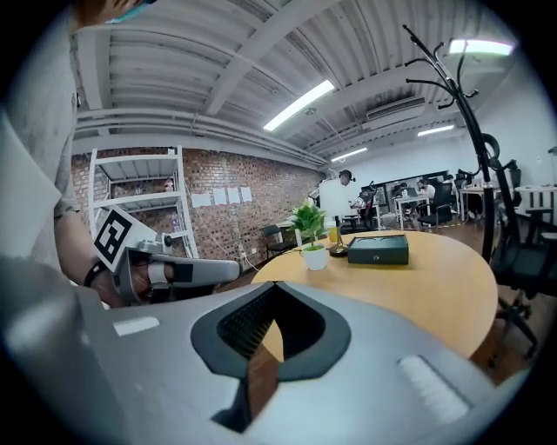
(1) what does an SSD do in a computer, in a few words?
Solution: Stores data long-term
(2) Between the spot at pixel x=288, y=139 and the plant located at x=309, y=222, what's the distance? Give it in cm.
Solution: ~365 cm
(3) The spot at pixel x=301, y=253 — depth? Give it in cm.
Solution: ~81 cm
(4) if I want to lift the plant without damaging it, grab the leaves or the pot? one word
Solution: Pot
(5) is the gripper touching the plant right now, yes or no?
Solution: No
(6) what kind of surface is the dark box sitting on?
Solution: Round wooden table
